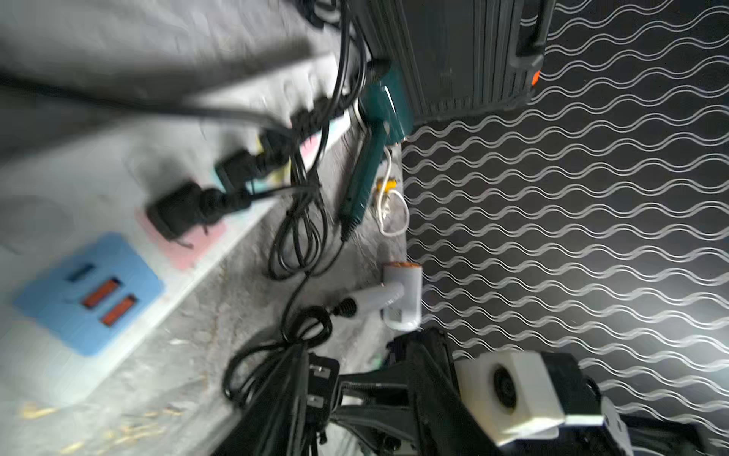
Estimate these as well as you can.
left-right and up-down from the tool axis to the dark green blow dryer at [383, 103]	3.5 cm right / 5.6 cm up
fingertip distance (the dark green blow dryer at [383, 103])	34.5 cm
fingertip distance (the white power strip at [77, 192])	11.9 cm
